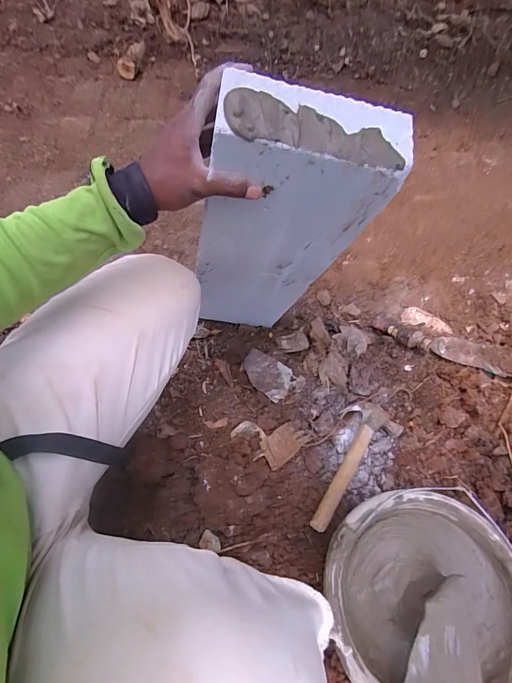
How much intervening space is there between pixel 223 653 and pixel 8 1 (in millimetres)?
2259

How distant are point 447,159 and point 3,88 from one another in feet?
4.949

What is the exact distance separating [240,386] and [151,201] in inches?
18.16

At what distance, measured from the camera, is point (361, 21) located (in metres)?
1.379

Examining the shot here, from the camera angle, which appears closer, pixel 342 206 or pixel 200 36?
pixel 342 206

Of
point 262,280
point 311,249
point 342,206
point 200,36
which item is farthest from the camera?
point 200,36

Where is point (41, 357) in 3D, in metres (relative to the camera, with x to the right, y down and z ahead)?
(-0.246, 0.018, 0.427)

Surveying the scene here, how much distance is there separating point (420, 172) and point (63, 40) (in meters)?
1.441

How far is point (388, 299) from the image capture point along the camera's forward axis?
3.216 feet

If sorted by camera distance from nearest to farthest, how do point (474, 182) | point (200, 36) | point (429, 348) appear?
point (429, 348)
point (474, 182)
point (200, 36)

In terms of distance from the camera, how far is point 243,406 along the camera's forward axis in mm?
734

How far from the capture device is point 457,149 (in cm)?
115.7

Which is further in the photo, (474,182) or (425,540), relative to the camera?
(474,182)

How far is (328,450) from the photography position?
0.697 metres

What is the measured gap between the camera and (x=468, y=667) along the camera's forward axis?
1.272ft

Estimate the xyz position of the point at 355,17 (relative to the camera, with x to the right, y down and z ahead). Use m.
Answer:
(0.365, -1.190, 1.365)

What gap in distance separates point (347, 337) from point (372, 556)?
461 mm

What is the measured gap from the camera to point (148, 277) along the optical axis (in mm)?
501

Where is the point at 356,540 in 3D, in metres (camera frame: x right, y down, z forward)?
(0.138, 0.273, 0.508)

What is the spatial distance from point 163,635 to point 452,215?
1182 mm

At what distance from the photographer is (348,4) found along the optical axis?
1387mm

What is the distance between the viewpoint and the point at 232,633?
203 mm

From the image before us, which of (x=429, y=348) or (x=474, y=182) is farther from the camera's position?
(x=474, y=182)
